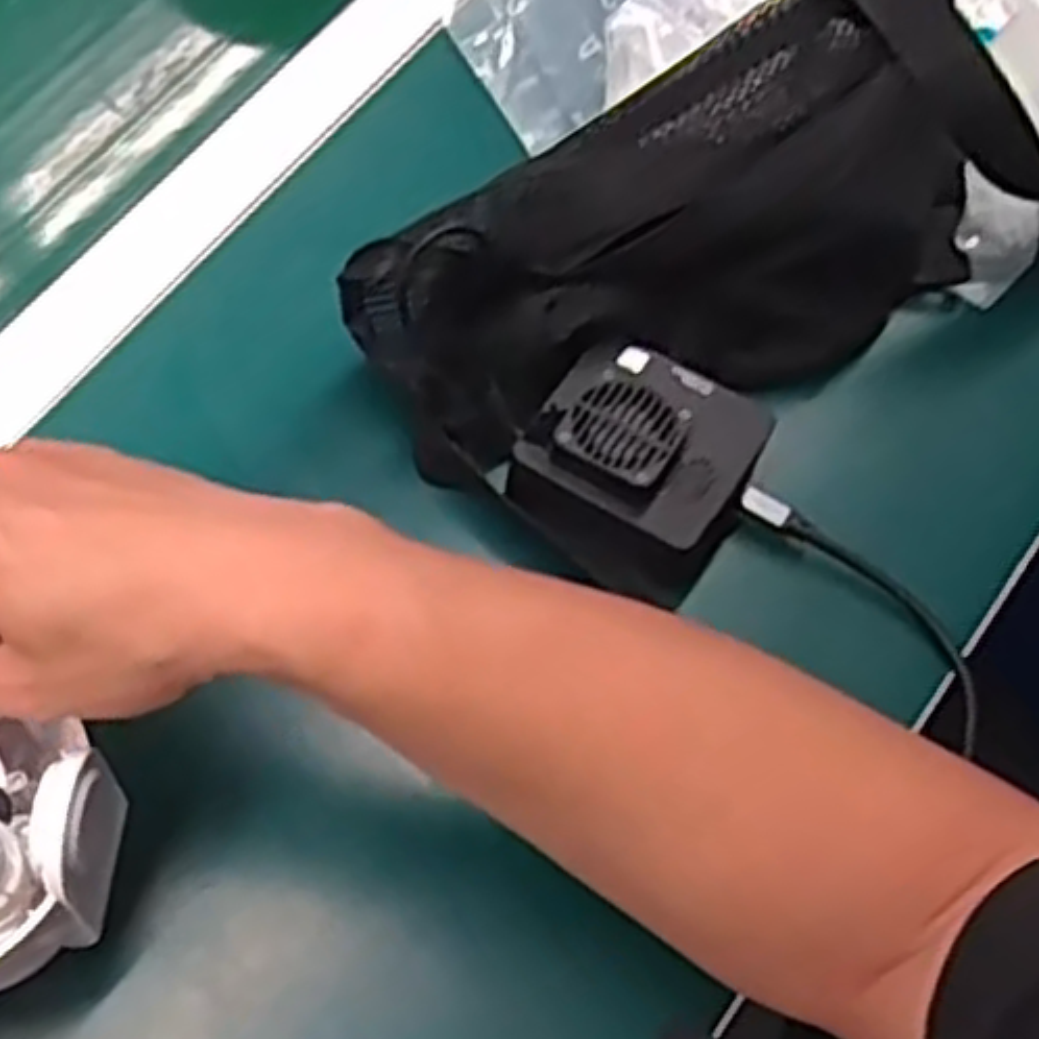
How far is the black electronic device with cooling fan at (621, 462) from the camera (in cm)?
50.1
